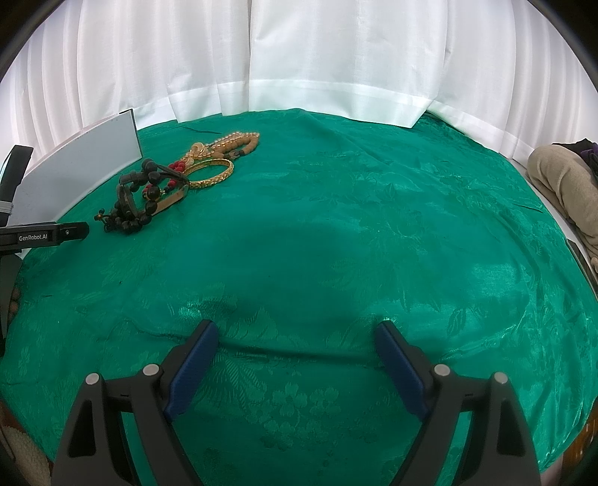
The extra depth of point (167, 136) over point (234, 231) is 0.223 meters.
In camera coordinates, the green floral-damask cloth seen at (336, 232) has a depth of 0.165 meters.
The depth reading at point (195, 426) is 0.075 meters.
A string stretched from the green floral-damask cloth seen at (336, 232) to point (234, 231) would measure 0.075 meters.
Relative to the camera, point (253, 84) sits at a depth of 0.430 meters.
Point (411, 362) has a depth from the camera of 0.072 meters.
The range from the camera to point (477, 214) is 0.192 meters.
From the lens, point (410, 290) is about 0.129 meters away.
